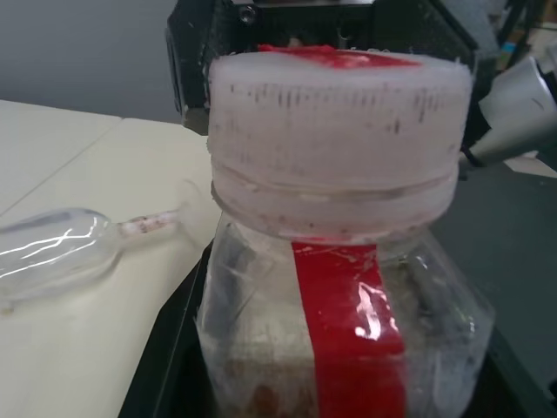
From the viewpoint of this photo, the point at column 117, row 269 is 28.5cm away.
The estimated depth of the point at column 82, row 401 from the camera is 20.3cm.
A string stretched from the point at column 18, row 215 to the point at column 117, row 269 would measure 13.1cm.
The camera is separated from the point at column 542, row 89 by 22.3cm.
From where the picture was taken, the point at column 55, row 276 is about 26.9cm away.
